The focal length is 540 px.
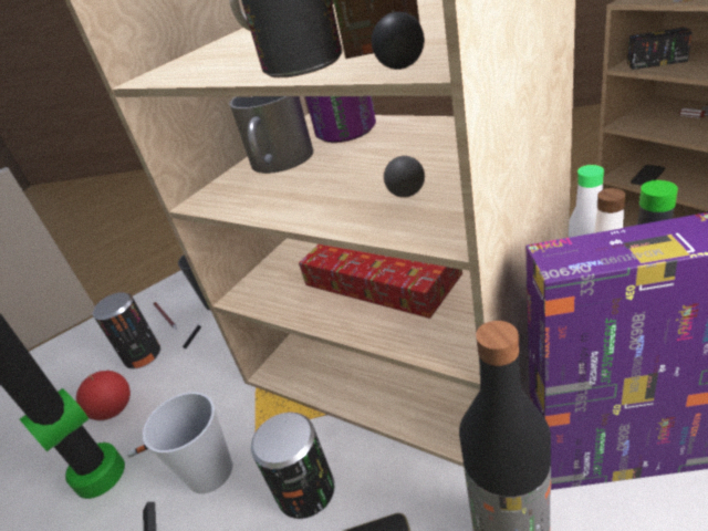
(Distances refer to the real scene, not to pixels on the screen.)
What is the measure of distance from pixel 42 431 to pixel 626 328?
651 millimetres

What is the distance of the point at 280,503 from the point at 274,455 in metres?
0.08

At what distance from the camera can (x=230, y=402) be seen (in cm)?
81.3

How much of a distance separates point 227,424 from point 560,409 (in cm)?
47.0

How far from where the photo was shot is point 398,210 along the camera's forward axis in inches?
21.38

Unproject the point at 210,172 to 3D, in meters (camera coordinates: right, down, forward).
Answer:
(-0.186, -0.121, 0.698)

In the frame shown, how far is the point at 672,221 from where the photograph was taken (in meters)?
0.46

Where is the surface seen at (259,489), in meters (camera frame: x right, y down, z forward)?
(-0.120, 0.283, 0.680)

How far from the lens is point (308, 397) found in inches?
30.43

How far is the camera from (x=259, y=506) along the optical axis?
0.66 meters

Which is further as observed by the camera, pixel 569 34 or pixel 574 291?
pixel 569 34

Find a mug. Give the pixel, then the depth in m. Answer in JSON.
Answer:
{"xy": [272, 132], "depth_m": 0.652}

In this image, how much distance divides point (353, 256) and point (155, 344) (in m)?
0.44

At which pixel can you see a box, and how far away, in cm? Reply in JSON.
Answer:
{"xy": [379, 279], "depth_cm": 64.4}

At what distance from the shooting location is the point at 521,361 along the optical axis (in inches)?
24.47

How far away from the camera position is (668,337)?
472 mm

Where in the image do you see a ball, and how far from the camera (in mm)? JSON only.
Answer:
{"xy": [397, 40], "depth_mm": 384}

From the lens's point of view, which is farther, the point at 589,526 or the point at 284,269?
the point at 284,269

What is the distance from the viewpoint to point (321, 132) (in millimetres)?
717

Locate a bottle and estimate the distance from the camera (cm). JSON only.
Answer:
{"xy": [505, 441], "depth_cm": 42.6}

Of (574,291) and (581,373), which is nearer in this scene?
(574,291)
